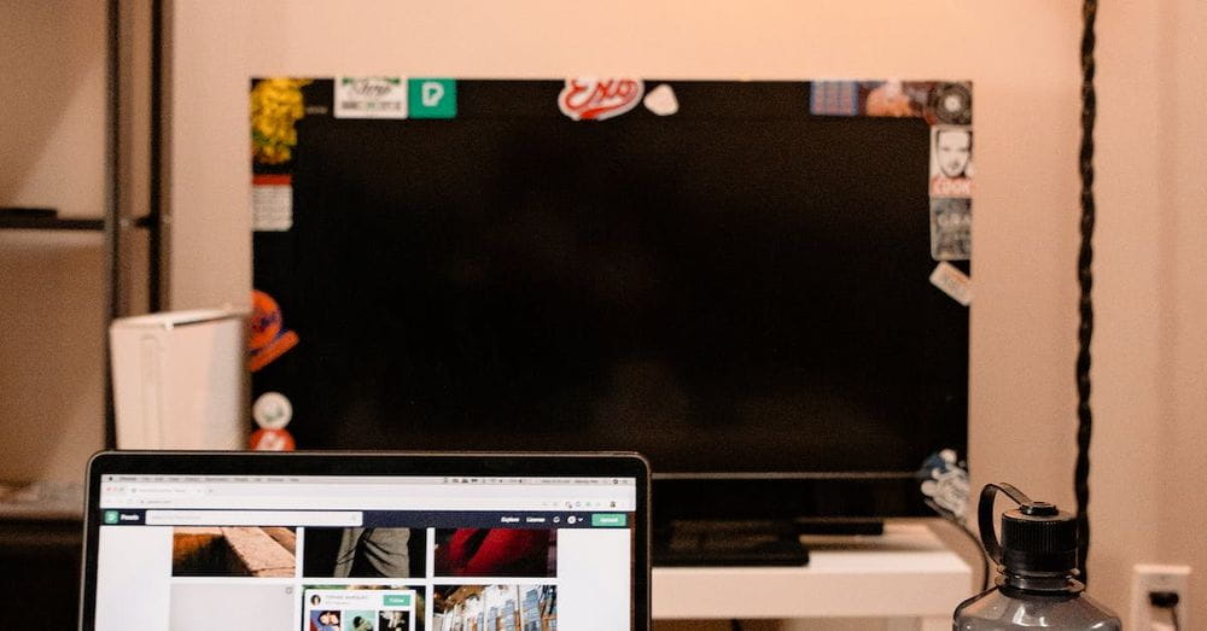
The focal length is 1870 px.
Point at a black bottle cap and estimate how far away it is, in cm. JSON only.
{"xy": [1028, 535], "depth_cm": 100.8}
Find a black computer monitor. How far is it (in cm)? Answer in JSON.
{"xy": [635, 287], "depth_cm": 172.7}
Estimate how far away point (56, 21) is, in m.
1.834
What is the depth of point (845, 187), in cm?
172.5
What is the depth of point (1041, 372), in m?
1.851
